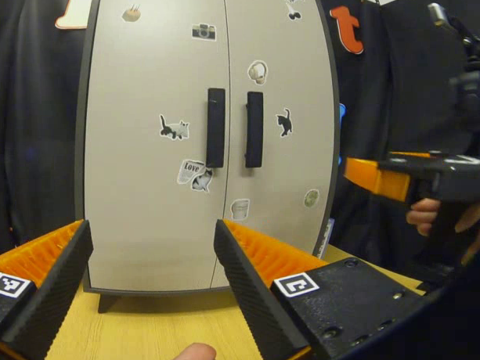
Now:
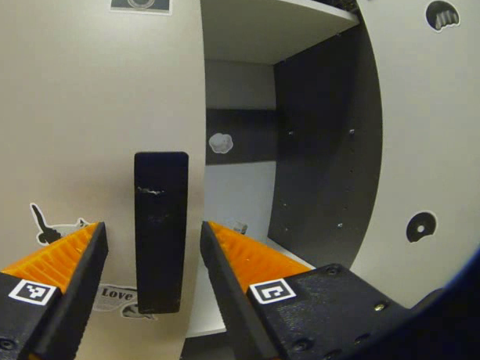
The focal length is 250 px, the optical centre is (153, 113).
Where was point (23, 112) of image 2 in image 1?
[159, 75]
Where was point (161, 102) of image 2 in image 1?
[213, 74]
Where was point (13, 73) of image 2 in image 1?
[153, 60]
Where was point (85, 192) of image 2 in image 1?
[184, 108]
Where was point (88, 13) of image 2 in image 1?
[183, 38]
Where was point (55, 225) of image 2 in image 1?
[169, 123]
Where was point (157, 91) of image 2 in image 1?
[211, 70]
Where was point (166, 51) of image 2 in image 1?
[214, 55]
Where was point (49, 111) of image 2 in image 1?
[170, 76]
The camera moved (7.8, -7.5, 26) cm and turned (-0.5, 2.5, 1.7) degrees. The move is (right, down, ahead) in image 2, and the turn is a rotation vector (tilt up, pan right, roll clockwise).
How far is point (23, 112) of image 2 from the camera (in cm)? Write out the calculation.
Same point in image 1: (159, 75)
Lens distortion: too large to triangulate
Depth ≈ 15.5 cm
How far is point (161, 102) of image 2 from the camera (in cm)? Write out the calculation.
Same point in image 1: (213, 74)
Lens distortion: too large to triangulate
Depth ≈ 16.3 cm
